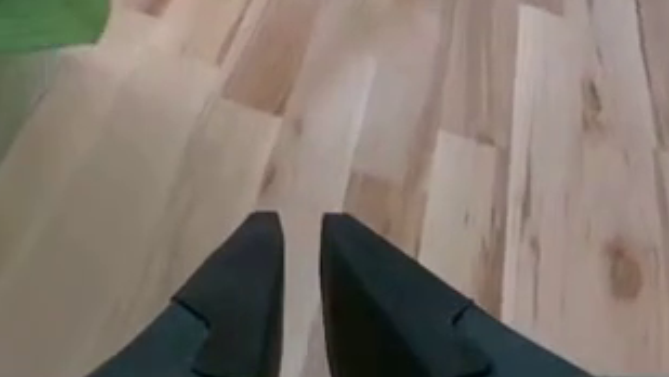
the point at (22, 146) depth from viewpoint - 34 centimeters
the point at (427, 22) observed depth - 47 centimeters
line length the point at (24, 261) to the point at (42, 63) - 11 centimeters
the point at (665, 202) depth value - 43 centimeters
